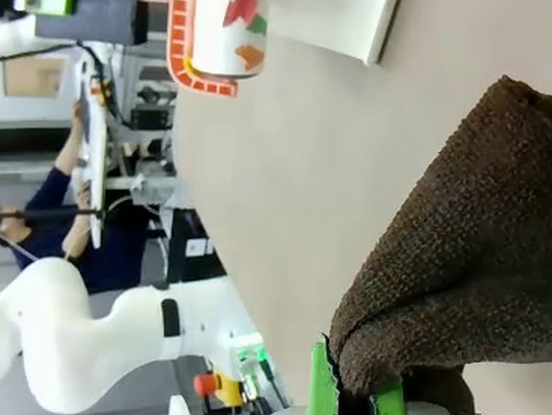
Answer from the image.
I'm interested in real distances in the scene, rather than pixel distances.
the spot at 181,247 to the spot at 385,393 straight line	2200 millimetres
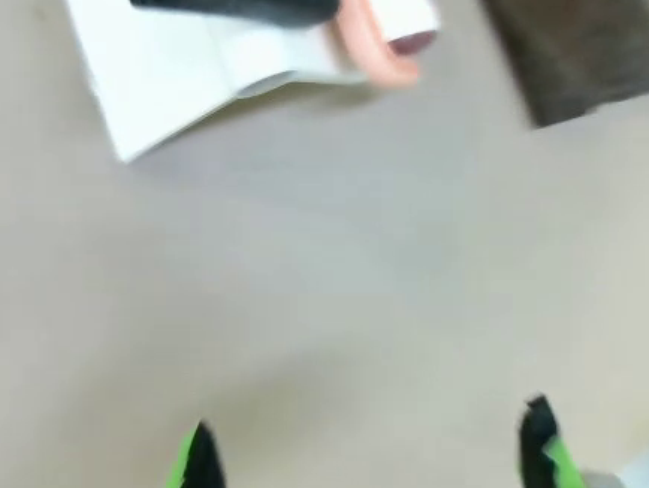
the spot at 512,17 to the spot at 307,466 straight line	284 millimetres
